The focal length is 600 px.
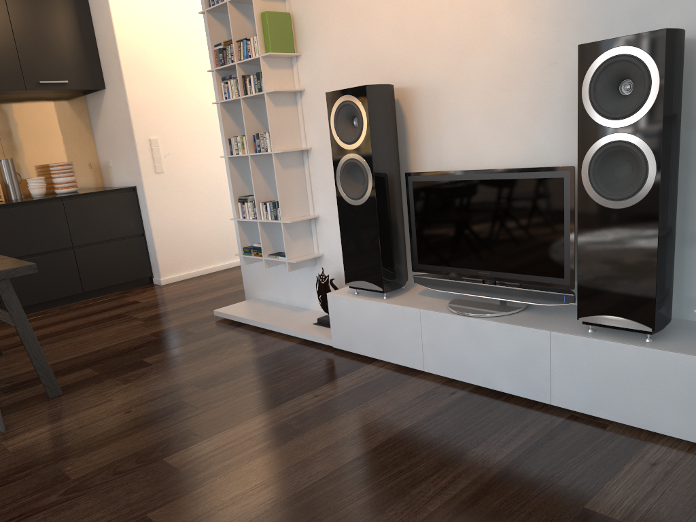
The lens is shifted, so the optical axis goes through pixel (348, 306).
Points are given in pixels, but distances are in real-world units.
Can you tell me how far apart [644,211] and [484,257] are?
764mm

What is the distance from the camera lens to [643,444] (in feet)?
6.78

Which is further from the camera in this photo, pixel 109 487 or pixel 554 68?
pixel 554 68

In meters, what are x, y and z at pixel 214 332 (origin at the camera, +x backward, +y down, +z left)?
(-3.86, 0.17, 0.86)

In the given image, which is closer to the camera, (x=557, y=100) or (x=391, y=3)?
(x=557, y=100)

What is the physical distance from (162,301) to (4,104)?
7.38 ft

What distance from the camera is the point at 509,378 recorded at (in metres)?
2.48

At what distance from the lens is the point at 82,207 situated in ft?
16.5

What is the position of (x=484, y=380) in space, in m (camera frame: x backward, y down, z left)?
(-2.58, 0.32, -0.59)

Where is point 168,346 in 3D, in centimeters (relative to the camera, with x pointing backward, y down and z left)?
(-366, 25, 109)

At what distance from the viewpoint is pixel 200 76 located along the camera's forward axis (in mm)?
5438

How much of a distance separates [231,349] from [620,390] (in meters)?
2.14

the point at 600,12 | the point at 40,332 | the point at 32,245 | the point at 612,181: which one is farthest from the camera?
the point at 32,245

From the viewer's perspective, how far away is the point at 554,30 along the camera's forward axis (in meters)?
2.34

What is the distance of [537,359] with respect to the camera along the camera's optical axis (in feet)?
7.74

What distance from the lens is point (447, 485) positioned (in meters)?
1.95

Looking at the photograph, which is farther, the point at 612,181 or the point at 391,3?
the point at 391,3

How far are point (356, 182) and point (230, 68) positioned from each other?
53.0 inches

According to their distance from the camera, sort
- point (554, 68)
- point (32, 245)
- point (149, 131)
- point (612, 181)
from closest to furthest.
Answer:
point (612, 181) < point (554, 68) < point (32, 245) < point (149, 131)

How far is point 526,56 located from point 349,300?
54.3 inches

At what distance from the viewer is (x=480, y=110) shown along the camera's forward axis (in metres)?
2.66

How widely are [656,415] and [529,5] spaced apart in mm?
1638

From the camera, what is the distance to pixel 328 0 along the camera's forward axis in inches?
123
